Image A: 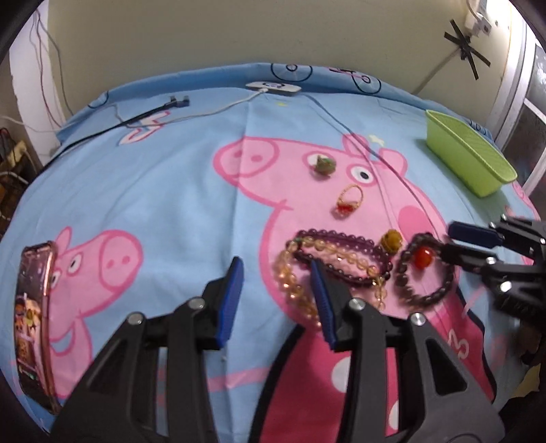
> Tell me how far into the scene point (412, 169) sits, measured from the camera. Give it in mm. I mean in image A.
208
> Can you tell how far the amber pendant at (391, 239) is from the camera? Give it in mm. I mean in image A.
135
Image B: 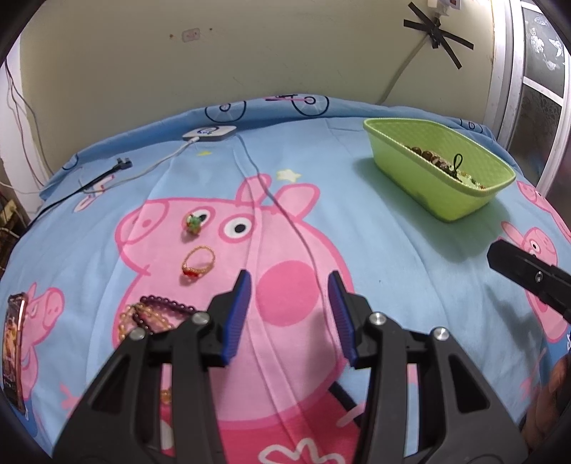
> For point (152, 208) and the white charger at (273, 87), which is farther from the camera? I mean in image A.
white charger at (273, 87)
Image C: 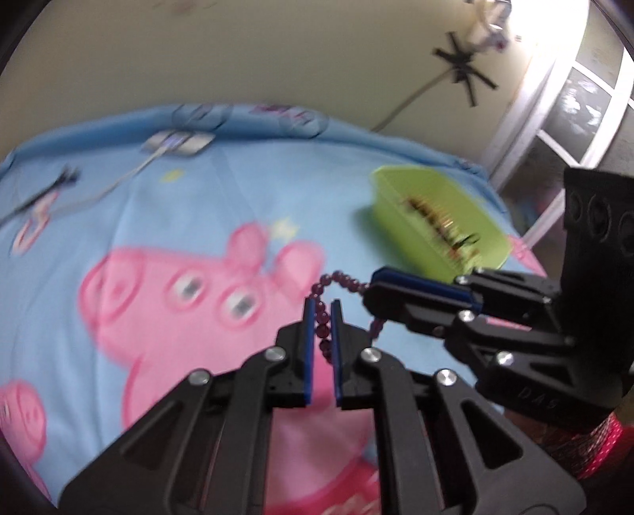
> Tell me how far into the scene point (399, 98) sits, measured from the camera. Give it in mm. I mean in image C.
376
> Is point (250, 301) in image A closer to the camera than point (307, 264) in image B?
Yes.
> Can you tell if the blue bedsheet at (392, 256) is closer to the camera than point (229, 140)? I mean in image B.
Yes.
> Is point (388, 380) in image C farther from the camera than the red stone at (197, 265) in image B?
No.
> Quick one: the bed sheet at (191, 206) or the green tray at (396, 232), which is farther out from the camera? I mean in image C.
green tray
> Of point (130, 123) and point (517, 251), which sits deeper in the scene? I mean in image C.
point (517, 251)
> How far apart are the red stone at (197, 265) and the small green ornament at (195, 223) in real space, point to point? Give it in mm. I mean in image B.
39
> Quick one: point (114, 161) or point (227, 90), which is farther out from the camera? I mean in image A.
point (227, 90)
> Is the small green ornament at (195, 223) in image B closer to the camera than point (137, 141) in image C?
Yes.
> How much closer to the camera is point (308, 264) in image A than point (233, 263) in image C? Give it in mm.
60
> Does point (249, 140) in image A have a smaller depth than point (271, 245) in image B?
No.
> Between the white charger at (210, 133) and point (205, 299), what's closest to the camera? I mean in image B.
point (205, 299)
